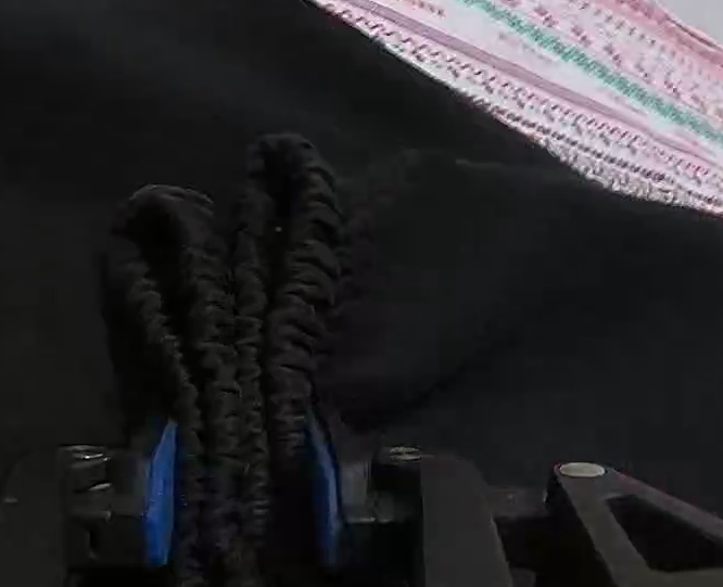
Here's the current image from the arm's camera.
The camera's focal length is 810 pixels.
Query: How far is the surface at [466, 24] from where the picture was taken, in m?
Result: Around 0.359 m
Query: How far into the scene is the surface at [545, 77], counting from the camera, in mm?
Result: Around 372 mm
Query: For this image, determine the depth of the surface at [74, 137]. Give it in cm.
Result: Around 17.0 cm
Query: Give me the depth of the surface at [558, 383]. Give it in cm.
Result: Around 19.5 cm
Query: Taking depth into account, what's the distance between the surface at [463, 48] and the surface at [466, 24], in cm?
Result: Around 2.6 cm
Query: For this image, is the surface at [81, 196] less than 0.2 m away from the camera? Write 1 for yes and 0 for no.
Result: 1
